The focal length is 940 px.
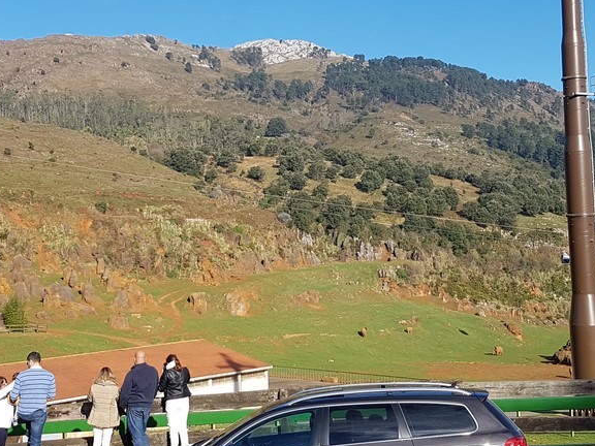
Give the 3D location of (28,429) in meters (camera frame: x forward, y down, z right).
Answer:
(14.24, 3.12, -4.06)

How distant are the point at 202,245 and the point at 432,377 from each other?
96.9 feet

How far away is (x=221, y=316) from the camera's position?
5952 cm

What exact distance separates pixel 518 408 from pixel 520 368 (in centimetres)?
3743

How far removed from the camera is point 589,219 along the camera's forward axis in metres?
22.2

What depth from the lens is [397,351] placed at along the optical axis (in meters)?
56.1

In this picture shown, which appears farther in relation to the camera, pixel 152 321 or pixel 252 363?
pixel 152 321

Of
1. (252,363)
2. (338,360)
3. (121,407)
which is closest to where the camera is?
(121,407)

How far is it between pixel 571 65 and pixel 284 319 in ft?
129

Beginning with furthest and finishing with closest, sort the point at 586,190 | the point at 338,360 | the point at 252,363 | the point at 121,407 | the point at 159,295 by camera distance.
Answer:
the point at 159,295 → the point at 338,360 → the point at 252,363 → the point at 586,190 → the point at 121,407

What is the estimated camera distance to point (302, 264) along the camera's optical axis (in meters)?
76.1

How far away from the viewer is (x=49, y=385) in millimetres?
13892

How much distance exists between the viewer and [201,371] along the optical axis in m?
36.1

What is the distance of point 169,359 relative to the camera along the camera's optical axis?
14.4 metres

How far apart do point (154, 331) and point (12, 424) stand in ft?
131

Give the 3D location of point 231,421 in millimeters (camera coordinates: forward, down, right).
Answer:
(15277, 3208, -1062)

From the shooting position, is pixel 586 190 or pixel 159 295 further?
pixel 159 295

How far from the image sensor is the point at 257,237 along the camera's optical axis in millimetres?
77161

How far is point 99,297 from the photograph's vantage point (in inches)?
2299

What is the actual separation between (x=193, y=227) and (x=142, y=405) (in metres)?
61.0

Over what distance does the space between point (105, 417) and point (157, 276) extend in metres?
52.6

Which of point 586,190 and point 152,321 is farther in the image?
point 152,321

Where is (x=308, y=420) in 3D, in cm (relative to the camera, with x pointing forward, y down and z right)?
(990, 206, 11)
